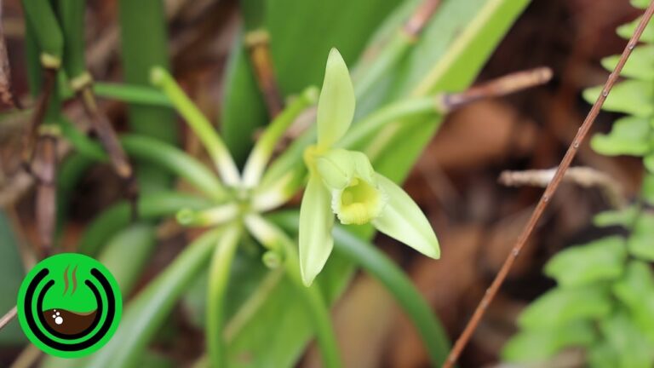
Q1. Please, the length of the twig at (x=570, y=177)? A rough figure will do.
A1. 2 inches

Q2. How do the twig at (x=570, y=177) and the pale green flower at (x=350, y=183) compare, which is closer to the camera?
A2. the pale green flower

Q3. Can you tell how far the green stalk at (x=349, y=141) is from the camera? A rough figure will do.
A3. 15 inches

